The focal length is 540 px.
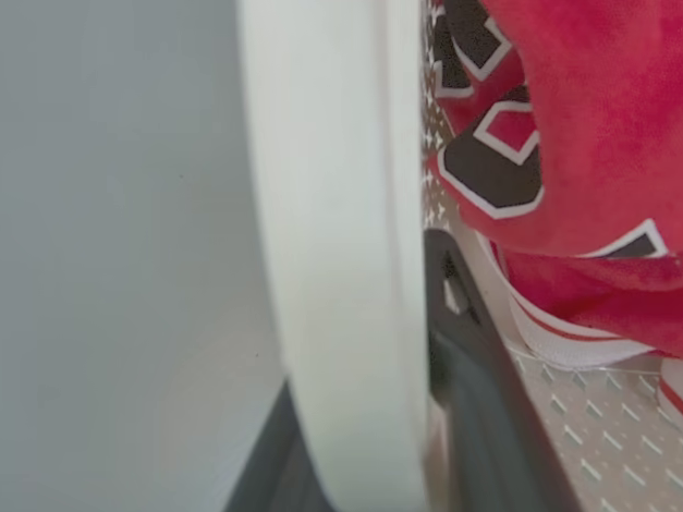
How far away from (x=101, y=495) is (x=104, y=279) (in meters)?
0.09

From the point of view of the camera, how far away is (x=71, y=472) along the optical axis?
0.22 meters

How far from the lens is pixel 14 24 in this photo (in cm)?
19.3

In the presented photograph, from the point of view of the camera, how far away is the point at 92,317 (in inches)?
8.10

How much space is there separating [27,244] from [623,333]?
204 millimetres

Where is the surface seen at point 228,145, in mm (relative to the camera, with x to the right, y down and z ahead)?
(-41, -40, 193)

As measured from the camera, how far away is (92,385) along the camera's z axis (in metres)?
0.21

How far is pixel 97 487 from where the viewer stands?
0.22 m

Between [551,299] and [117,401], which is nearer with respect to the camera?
[551,299]

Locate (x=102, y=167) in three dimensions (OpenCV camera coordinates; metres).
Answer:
(-0.087, -0.033, 0.197)

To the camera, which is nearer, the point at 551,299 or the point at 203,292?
the point at 551,299

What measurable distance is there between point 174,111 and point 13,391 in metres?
0.12

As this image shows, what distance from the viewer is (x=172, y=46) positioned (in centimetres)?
18.9

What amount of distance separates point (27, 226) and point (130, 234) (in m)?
0.04

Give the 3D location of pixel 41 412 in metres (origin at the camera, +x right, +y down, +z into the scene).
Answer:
(-0.114, 0.059, 0.213)

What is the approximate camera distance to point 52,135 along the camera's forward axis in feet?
0.65

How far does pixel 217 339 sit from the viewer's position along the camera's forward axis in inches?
8.02

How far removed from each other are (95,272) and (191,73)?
8.2cm

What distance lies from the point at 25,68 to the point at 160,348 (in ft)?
0.37

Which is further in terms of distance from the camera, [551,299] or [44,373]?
[44,373]

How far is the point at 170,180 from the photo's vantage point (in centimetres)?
19.6
